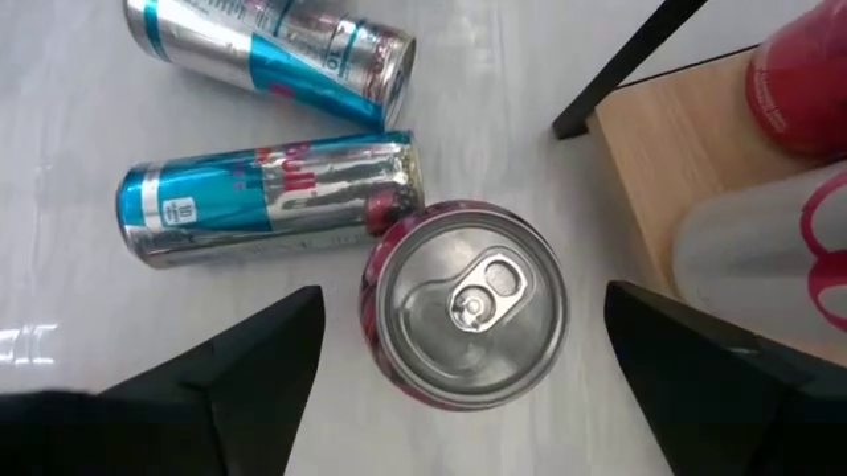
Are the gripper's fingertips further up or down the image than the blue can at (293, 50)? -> Down.
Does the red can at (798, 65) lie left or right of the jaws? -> Right.
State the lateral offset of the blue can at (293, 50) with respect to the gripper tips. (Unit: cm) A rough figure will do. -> Left: 7 cm.
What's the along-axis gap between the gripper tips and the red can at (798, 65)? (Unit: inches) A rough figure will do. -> 4 in.
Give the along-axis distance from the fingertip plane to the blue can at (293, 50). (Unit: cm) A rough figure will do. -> 12 cm.
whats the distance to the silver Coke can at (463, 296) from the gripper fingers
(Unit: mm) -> 7 mm.
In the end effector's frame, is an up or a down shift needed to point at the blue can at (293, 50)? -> Up.
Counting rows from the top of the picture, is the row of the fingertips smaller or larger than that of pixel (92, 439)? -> Smaller.
